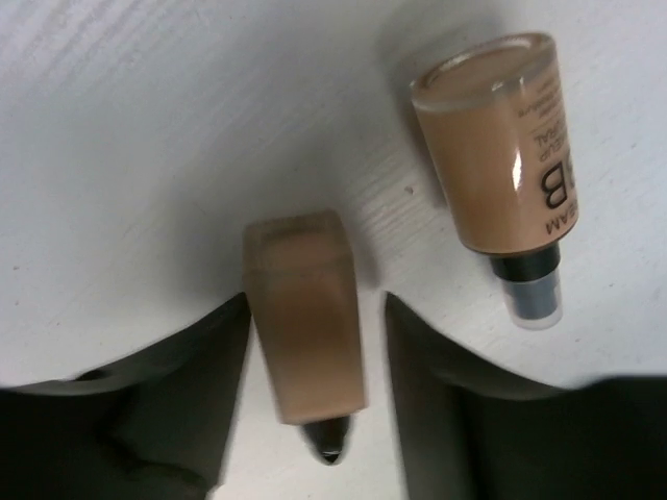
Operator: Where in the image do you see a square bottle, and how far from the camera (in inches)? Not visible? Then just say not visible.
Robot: <301, 323>, 5 in
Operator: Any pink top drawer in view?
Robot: Nope
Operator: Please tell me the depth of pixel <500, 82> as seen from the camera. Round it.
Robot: That's 4 in.
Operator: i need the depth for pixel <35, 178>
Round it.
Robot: Roughly 5 in from the viewpoint.
